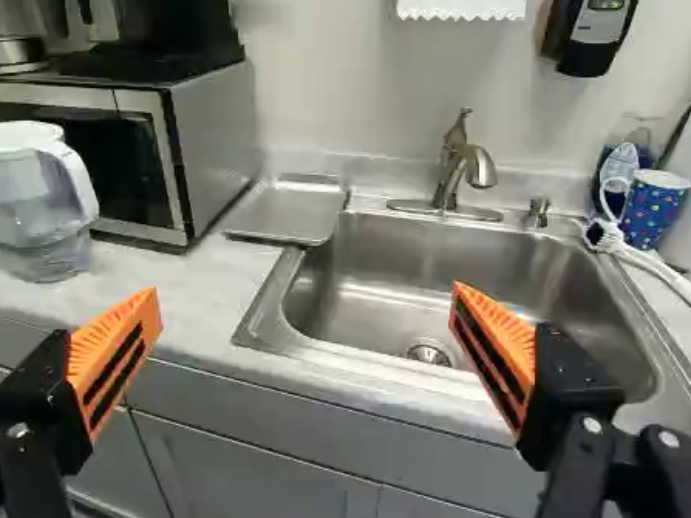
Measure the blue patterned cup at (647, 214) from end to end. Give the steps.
Actual span ≈ 15.1 cm
Edges: (634, 246), (667, 171)
Span in the image = √((667 − 634)² + (246 − 171)²) = 82 px
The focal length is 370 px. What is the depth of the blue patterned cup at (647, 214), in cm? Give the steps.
Depth = focal length × actual span ÷ span in the image = 370 × 15.1 ÷ 82 = 68.1 cm
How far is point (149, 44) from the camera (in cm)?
69.3
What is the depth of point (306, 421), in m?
0.523
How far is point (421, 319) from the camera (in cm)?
84.0
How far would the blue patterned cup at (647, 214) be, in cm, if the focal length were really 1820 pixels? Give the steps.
Depth = focal length × actual span ÷ span in the image = 1820 × 15.1 ÷ 82 = 335.1 cm
